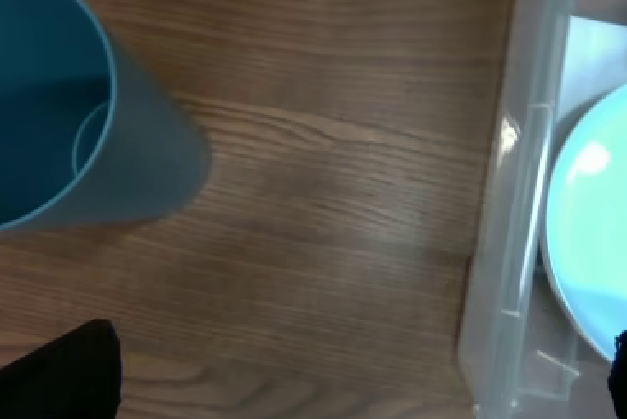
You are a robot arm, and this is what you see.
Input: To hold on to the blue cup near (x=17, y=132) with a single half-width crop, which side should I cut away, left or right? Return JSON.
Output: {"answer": "right"}
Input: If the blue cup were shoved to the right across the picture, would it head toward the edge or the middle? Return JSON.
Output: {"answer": "the middle"}
